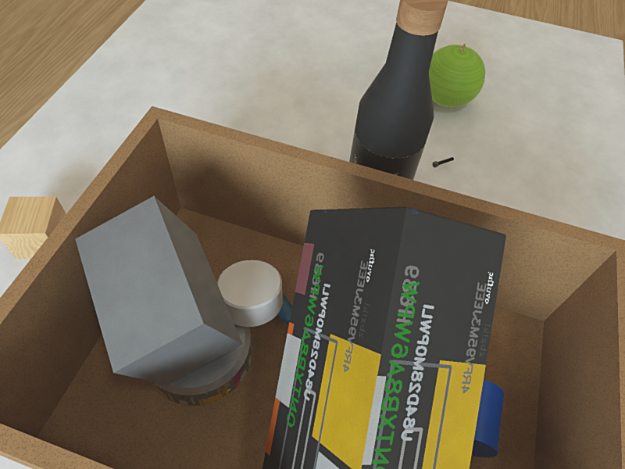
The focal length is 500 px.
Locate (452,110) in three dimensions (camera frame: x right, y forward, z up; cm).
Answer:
(17.0, 60.7, 15.0)

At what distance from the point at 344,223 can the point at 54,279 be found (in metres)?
0.202

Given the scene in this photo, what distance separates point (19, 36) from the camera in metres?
1.611

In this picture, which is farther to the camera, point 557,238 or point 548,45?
point 548,45

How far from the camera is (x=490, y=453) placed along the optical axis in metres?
0.362

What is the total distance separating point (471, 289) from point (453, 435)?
72 mm

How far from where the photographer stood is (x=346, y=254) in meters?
0.265

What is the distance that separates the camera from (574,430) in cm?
33.3

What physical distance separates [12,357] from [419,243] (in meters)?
0.264

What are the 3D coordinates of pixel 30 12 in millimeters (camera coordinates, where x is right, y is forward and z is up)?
(-952, 1689, 751)

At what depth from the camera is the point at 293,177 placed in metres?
0.404

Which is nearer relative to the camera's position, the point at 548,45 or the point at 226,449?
the point at 226,449

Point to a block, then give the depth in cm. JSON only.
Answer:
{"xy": [29, 223], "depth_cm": 43.1}

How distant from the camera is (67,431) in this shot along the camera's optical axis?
37.3cm

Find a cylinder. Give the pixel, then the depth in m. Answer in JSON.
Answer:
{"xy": [251, 292], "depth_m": 0.378}

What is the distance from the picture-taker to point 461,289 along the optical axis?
24.5 cm

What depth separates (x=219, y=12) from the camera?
2.285 feet

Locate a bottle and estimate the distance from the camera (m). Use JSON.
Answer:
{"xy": [400, 94], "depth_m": 0.360}

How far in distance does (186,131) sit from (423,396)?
277mm

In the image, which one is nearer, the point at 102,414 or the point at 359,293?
the point at 359,293
